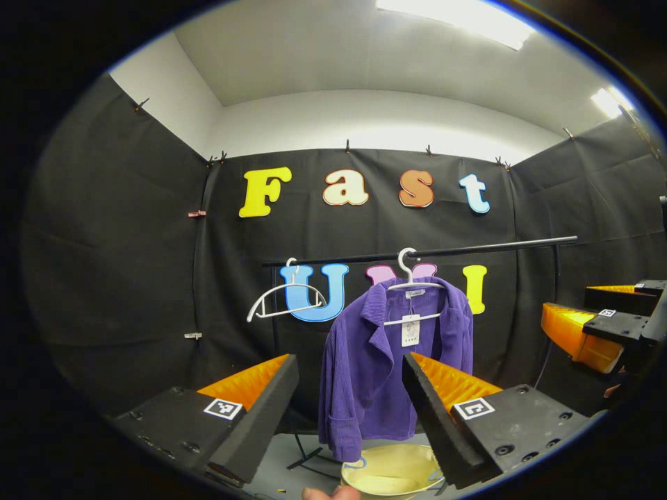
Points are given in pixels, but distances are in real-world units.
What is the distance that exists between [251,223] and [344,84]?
166.7 cm

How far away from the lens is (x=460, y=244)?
3.459 feet

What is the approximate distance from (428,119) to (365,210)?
1184 mm

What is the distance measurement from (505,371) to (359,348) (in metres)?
1.23

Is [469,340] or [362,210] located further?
[362,210]

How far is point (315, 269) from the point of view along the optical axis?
1.07 m

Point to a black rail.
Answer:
(497, 246)

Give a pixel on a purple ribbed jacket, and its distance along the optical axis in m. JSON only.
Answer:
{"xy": [379, 361], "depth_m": 0.492}

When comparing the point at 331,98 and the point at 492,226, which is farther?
the point at 331,98

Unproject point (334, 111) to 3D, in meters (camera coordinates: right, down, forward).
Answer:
(-0.017, -1.266, 1.468)

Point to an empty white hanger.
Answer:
(281, 298)

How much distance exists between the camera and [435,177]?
3.655 ft

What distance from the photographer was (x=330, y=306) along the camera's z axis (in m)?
1.05

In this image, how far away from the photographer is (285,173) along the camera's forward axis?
1157 millimetres

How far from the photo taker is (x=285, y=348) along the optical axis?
1.06 meters

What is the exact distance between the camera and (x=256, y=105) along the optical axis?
1.53m

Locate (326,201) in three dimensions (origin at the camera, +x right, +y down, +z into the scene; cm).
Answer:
(-3.7, -28.9, 113.0)

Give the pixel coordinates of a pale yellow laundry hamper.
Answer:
(392, 472)

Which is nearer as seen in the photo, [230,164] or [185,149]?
[185,149]

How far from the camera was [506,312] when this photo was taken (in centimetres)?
97.7

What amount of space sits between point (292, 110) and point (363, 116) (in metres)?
0.59
